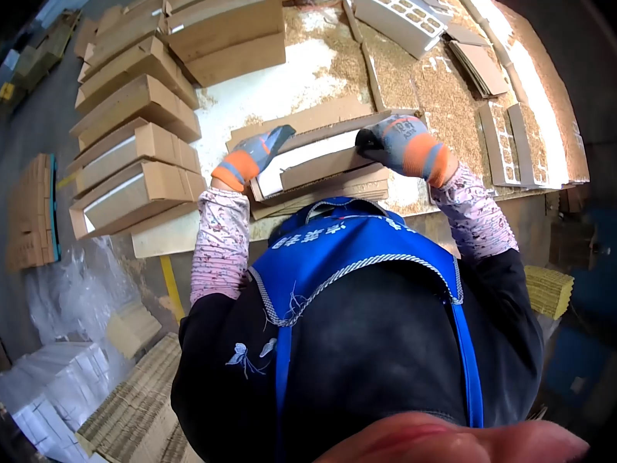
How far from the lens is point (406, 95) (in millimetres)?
594

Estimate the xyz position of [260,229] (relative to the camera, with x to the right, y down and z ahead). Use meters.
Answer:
(-0.139, -0.004, 0.687)

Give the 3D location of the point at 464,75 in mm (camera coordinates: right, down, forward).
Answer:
(571, -557, 572)

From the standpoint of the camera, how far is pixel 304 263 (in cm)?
26.8

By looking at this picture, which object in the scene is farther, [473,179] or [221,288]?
[221,288]

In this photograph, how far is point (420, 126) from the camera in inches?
10.60

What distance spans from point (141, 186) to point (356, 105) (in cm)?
55.6

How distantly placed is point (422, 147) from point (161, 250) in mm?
773

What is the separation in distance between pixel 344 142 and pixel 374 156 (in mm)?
167

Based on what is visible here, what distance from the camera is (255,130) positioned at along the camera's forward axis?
0.553 metres

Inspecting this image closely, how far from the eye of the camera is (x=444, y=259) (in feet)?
0.882

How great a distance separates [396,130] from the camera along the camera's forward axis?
262mm

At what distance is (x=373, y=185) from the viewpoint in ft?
1.942

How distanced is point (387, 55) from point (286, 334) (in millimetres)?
814

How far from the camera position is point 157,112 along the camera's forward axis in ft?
1.286

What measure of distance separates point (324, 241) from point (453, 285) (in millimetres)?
162

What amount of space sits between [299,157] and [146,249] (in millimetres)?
613

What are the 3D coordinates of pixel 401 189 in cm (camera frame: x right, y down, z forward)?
(28.5, -12.7, 68.1)

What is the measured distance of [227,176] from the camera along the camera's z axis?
32.0 cm
